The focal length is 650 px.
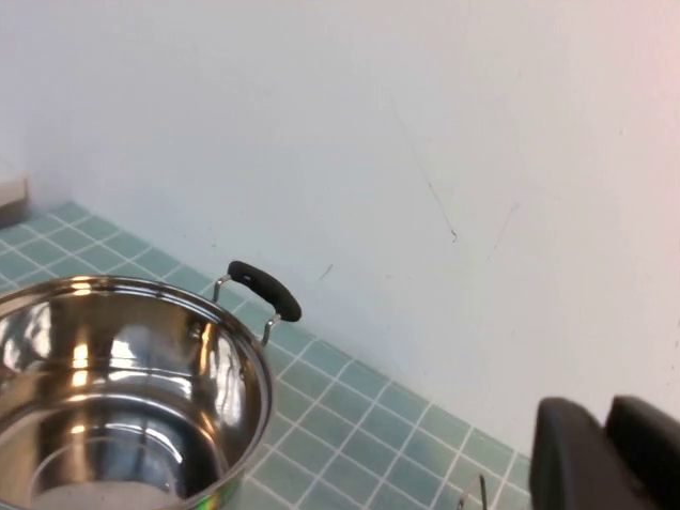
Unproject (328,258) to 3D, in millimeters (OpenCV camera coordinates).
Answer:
(-11, 3, 661)

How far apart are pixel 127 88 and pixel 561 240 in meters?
0.472

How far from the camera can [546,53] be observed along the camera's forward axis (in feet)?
1.538

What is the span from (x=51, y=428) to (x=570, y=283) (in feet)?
1.382

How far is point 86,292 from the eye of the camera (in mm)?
502

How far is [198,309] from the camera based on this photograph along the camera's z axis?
0.515 meters

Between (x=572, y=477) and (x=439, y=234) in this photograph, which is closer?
(x=572, y=477)

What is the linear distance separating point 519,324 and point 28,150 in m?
0.636

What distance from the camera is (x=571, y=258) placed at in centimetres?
52.5

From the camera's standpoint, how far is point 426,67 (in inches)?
20.66

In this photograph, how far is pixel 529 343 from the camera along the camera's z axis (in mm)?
581

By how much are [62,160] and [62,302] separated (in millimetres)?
372

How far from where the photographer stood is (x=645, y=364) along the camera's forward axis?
529 millimetres

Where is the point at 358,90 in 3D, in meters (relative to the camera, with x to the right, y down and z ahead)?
(0.016, -0.142, 0.564)

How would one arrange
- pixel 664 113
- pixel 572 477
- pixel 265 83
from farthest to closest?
1. pixel 265 83
2. pixel 664 113
3. pixel 572 477

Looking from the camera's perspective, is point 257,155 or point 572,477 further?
point 257,155

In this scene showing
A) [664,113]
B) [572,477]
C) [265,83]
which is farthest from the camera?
[265,83]

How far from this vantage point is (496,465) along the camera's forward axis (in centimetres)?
61.4

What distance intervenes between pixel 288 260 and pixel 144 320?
0.669 feet

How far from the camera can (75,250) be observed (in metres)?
0.686

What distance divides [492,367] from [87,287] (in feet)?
1.206

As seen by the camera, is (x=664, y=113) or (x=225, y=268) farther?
(x=225, y=268)

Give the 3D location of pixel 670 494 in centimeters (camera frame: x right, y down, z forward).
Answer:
(5.0, 3.6, 9.7)
